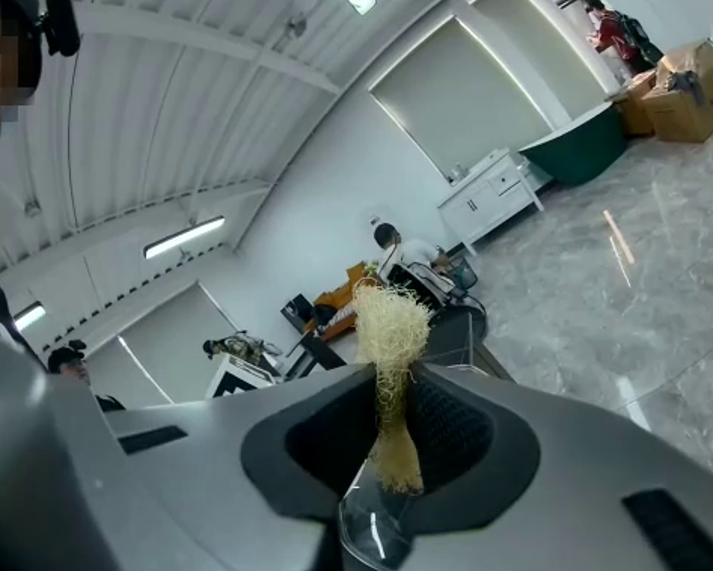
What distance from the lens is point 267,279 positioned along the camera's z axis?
15.884 feet

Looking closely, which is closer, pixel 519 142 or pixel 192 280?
pixel 519 142

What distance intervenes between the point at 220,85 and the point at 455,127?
2627mm

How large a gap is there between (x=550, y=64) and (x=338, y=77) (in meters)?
2.71

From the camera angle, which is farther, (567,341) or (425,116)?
(425,116)

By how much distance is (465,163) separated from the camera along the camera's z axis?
243.1 cm

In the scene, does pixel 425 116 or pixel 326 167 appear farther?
pixel 326 167

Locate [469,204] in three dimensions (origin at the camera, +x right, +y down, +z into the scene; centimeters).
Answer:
(120.6, -86.9, 215.1)

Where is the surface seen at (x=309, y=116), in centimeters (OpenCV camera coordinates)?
(-72.7, -227.6, 265.4)

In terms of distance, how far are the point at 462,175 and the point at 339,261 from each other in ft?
7.71

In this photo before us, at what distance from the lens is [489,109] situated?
197.6cm

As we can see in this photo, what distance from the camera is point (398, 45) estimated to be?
195.7 centimetres

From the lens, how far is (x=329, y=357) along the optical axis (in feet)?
2.10

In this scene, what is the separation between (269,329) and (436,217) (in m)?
3.82

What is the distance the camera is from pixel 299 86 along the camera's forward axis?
2083 millimetres

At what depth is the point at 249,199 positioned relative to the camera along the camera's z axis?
3.84 meters

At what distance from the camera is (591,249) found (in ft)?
3.29
